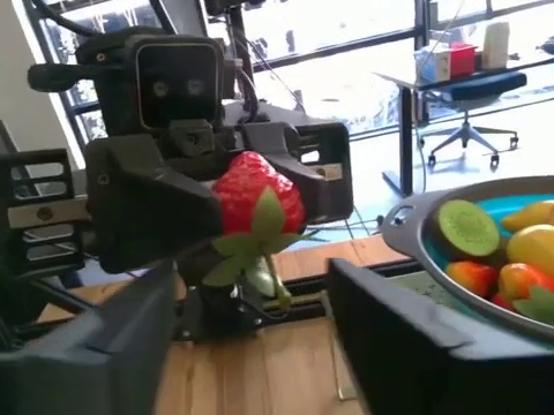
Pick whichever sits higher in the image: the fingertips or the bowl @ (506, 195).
the bowl @ (506, 195)
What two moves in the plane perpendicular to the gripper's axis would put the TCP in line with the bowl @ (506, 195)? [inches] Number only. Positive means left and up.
(-9.4, -1.9)
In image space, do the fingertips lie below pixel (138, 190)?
yes
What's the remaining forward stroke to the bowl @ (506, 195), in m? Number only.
0.215
